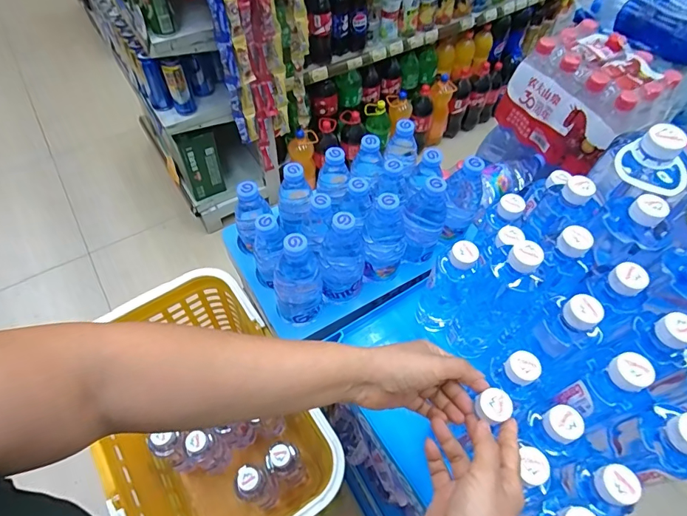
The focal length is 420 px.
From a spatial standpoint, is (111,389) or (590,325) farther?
(590,325)

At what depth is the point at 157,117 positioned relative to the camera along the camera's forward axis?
51.13 inches

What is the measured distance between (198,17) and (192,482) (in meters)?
1.096

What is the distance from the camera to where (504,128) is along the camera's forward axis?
2.968 feet

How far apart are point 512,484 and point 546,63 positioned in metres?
0.740

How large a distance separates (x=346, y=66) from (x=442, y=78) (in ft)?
1.665

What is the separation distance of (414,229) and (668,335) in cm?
36.0

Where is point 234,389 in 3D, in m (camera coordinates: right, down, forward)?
(-0.080, 0.097, 0.310)

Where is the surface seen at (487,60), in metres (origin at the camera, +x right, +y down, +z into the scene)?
(0.644, -0.881, 1.884)

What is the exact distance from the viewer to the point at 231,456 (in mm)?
806

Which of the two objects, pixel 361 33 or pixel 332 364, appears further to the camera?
pixel 361 33

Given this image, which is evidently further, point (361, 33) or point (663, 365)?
point (361, 33)

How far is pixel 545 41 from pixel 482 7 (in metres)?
1.092

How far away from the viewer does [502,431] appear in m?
0.391

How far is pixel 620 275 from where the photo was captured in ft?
1.407

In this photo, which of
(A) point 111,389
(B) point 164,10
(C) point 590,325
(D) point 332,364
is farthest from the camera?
(B) point 164,10

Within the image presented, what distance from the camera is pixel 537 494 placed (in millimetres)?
393

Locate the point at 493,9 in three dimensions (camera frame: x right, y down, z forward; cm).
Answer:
(60.5, -100.1, 170.2)

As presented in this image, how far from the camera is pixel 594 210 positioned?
49.7 centimetres

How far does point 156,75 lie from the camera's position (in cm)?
119.8

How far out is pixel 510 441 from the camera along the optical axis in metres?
0.379

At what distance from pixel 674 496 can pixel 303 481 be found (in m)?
1.153

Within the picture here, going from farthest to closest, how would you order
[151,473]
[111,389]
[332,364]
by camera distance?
[151,473], [332,364], [111,389]
